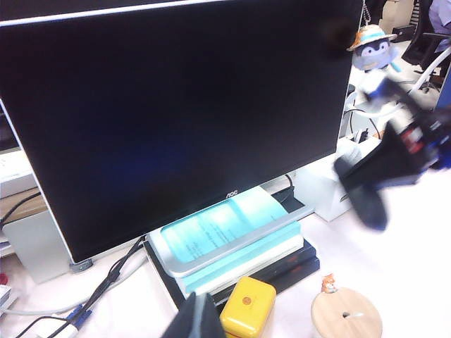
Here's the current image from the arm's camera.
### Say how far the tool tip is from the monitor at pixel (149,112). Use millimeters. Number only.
347

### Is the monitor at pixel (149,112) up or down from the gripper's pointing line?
down

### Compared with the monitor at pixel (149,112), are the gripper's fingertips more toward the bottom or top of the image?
bottom

